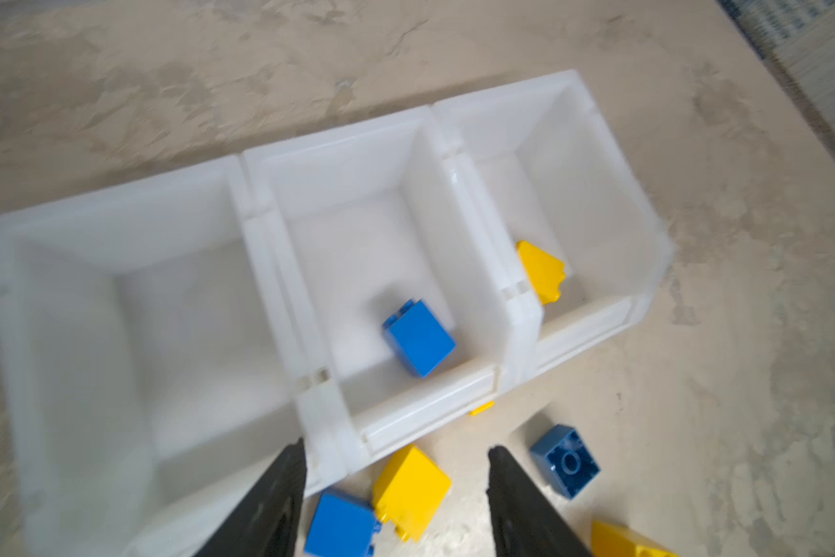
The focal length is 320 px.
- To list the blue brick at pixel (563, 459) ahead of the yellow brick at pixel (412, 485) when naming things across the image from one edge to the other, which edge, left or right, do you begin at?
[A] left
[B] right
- [B]
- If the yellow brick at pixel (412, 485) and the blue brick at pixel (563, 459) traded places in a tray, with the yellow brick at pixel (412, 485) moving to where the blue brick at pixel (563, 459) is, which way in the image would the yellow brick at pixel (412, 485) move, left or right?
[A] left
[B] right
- [B]
